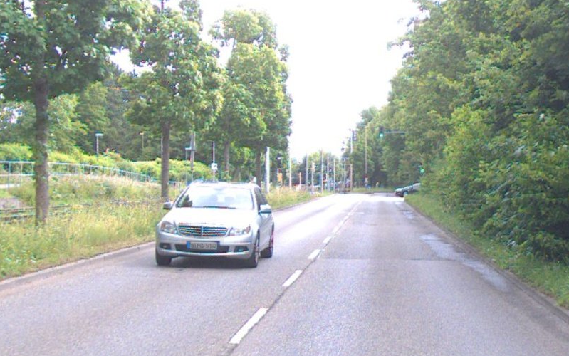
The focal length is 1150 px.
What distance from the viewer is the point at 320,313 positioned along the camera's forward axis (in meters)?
13.5

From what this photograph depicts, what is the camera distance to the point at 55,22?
70.9ft

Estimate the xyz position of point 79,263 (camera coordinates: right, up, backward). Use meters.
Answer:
(-3.32, -1.34, -19.22)

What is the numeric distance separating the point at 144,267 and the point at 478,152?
9604mm

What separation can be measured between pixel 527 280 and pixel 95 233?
9.56 m

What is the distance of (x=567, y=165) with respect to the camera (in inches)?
631

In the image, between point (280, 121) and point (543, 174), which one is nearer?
point (543, 174)

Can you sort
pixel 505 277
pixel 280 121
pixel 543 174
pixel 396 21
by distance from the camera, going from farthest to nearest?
pixel 280 121
pixel 396 21
pixel 505 277
pixel 543 174

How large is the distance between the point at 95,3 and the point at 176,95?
44.8 ft

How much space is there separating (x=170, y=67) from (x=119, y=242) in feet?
38.7

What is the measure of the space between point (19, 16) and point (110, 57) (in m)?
1.76

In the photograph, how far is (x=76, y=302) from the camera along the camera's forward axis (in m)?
14.4

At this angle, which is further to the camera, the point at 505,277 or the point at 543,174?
the point at 505,277

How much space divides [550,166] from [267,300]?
472cm

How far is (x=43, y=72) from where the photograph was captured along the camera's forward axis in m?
21.8

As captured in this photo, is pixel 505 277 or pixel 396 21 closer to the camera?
pixel 505 277

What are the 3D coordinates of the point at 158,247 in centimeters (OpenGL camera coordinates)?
(-271, -144, -2537)

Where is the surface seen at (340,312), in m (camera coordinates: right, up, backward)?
(0.66, -1.51, -13.53)

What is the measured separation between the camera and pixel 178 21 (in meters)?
34.5

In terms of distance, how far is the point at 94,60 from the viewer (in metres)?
21.9

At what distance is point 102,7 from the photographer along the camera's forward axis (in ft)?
70.7

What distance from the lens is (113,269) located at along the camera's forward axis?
19422 millimetres

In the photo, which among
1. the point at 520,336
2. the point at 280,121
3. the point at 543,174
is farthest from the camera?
the point at 280,121
